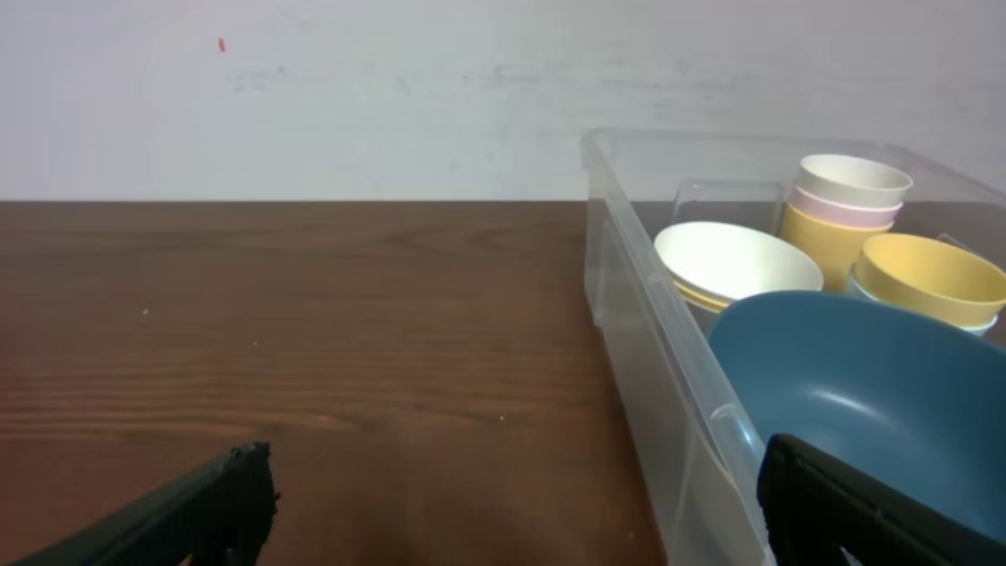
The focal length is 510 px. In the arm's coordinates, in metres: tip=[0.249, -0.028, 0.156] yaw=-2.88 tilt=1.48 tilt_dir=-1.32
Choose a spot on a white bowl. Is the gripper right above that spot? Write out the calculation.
White bowl: pixel (854, 181)
Where the gripper would land: below the image
Gap right in the image ~ 0.275 m
Gap up in the image ~ 0.317 m
Image right, in the arm's axes = (cos(yaw), sin(yaw)) = (cos(-2.88), sin(-2.88)) = (-0.966, -0.259)
Image up, in the arm's axes = (-sin(yaw), cos(yaw)) = (0.259, -0.966)
Move = gap right * image right + gap up * image up = 0.275 * (-0.966, -0.259) + 0.317 * (0.259, -0.966) = (-0.184, -0.377) m
Goal = tip + move = (0.249, -0.028) + (-0.184, -0.377) = (0.065, -0.405) m
Length of the move = sqrt((-0.184)**2 + (-0.377)**2) = 0.420 m
Lined up (within 0.02 m)? 0.420 >= 0.02, so no
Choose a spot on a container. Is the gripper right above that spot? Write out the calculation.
Container: pixel (668, 178)
Where the gripper would land: below the image
Gap right in the image ~ 0.142 m
Gap up in the image ~ 0.351 m
Image right, in the arm's axes = (cos(yaw), sin(yaw)) = (cos(-2.88), sin(-2.88)) = (-0.966, -0.259)
Image up, in the arm's axes = (-sin(yaw), cos(yaw)) = (0.259, -0.966)
Move = gap right * image right + gap up * image up = 0.142 * (-0.966, -0.259) + 0.351 * (0.259, -0.966) = (-0.046, -0.376) m
Goal = tip + move = (0.249, -0.028) + (-0.046, -0.376) = (0.203, -0.404) m
Length of the move = sqrt((-0.046)**2 + (-0.376)**2) = 0.379 m
Lined up (within 0.02 m)? 0.379 >= 0.02, so no
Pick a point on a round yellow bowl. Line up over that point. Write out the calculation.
Round yellow bowl: pixel (965, 301)
Where the gripper would land: below the image
Gap right in the image ~ 0.248 m
Gap up in the image ~ 0.161 m
Image right, in the arm's axes = (cos(yaw), sin(yaw)) = (cos(-2.88), sin(-2.88)) = (-0.966, -0.259)
Image up, in the arm's axes = (-sin(yaw), cos(yaw)) = (0.259, -0.966)
Move = gap right * image right + gap up * image up = 0.248 * (-0.966, -0.259) + 0.161 * (0.259, -0.966) = (-0.198, -0.220) m
Goal = tip + move = (0.249, -0.028) + (-0.198, -0.220) = (0.051, -0.248) m
Length of the move = sqrt((-0.198)**2 + (-0.220)**2) = 0.296 m
Lined up before the move (within 0.02 m)? 0.296 >= 0.02, so no
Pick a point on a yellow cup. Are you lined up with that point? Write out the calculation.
Yellow cup: pixel (829, 242)
Where the gripper would land: below the image
Gap right in the image ~ 0.247 m
Gap up in the image ~ 0.277 m
Image right, in the arm's axes = (cos(yaw), sin(yaw)) = (cos(-2.88), sin(-2.88)) = (-0.966, -0.259)
Image up, in the arm's axes = (-sin(yaw), cos(yaw)) = (0.259, -0.966)
Move = gap right * image right + gap up * image up = 0.247 * (-0.966, -0.259) + 0.277 * (0.259, -0.966) = (-0.167, -0.332) m
Goal = tip + move = (0.249, -0.028) + (-0.167, -0.332) = (0.082, -0.360) m
Length of the move = sqrt((-0.167)**2 + (-0.332)**2) = 0.372 m
Lined up (within 0.02 m)? 0.372 >= 0.02, so no
